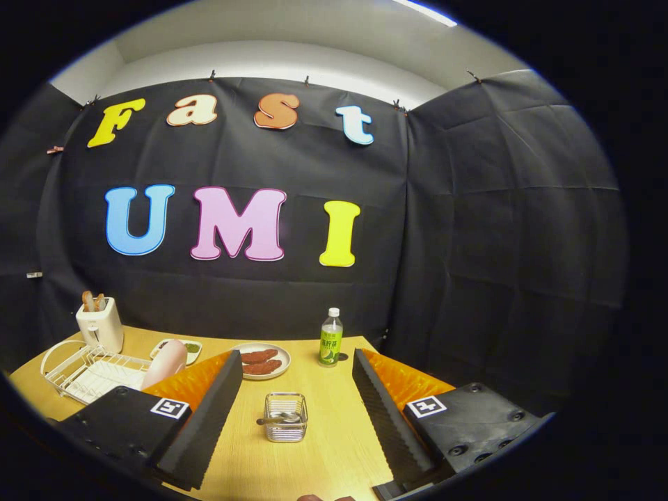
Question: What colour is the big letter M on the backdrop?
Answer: The letter M is pinkish purple.

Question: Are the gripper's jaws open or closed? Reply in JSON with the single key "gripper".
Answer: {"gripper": "open"}

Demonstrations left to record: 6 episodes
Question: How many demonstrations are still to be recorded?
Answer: 6 episodes

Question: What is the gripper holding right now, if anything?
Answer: The gripper isn't holding anything.

Question: Depth-wise, which is further back, the booth wall at x=478, y=243 or the bottle at x=330, y=339?
Answer: Of the booth wall at x=478, y=243 and the bottle at x=330, y=339, the more remote from the camera is the booth wall.

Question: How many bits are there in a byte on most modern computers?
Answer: Eight bits

